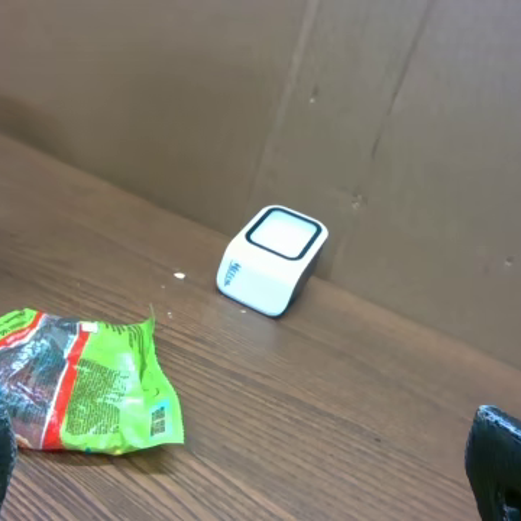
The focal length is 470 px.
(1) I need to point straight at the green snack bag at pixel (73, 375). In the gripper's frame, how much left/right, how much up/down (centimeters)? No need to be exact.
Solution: 11 centimetres to the left, 13 centimetres down
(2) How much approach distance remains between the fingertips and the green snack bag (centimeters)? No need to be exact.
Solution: 18 centimetres
